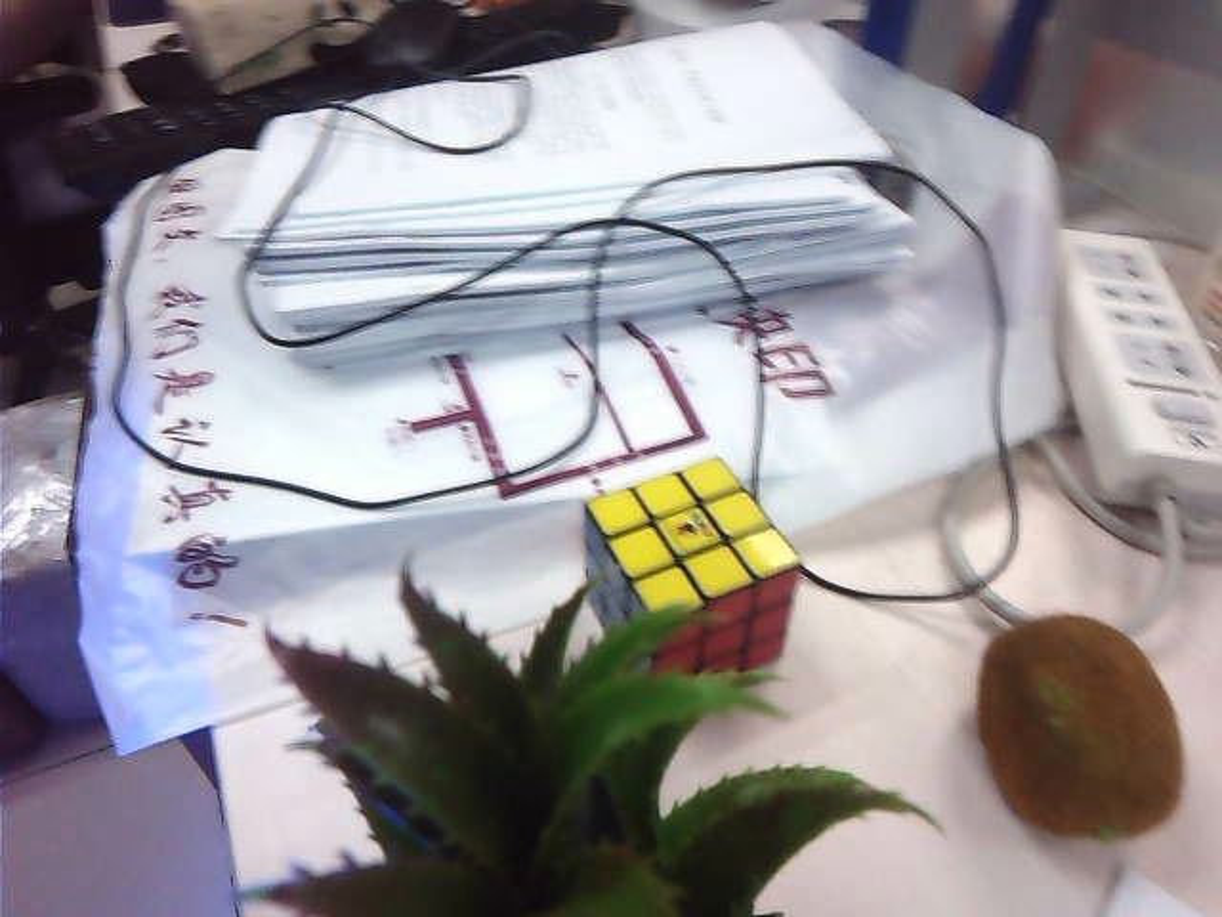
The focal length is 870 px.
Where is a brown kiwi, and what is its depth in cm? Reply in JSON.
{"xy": [1079, 726], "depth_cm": 26.2}
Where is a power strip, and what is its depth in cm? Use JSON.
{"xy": [1156, 365], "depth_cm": 39.1}
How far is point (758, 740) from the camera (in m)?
0.306
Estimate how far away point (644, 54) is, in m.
0.545
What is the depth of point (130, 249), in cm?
46.9
